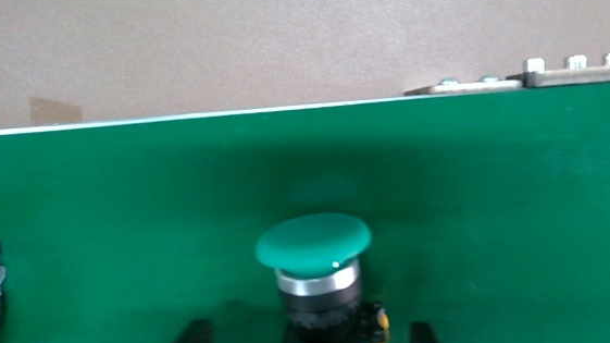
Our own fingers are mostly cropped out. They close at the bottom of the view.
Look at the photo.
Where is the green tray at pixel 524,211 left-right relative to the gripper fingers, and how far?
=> Right by 7.8cm
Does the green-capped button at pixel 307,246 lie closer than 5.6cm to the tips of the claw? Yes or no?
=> Yes
